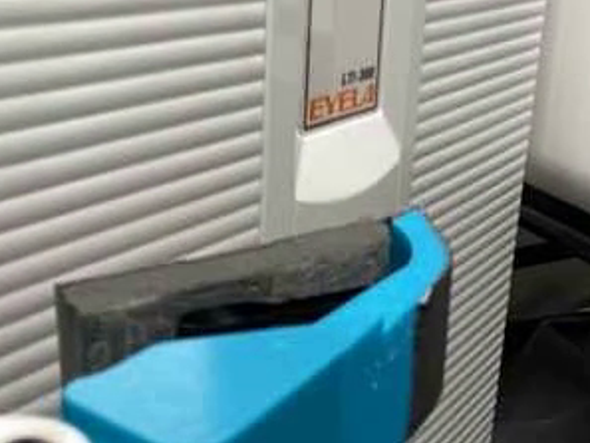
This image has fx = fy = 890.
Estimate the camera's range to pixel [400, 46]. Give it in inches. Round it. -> 11
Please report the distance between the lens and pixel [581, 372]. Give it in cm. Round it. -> 56
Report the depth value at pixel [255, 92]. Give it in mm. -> 241
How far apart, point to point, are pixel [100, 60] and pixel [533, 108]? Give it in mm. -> 291
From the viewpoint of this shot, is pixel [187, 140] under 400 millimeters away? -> Yes.
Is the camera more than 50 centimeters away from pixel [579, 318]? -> Yes.
